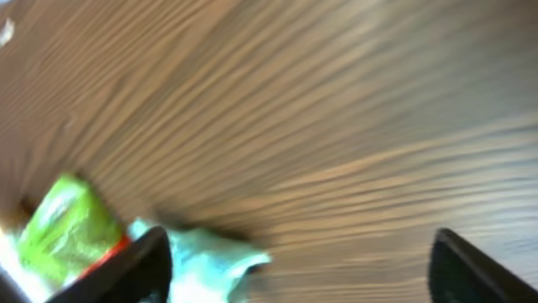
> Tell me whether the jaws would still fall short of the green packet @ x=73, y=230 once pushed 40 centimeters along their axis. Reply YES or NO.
NO
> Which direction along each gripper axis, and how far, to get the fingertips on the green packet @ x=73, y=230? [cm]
Move the gripper 20.4 centimeters left, 18.7 centimeters down and 21.1 centimeters forward.
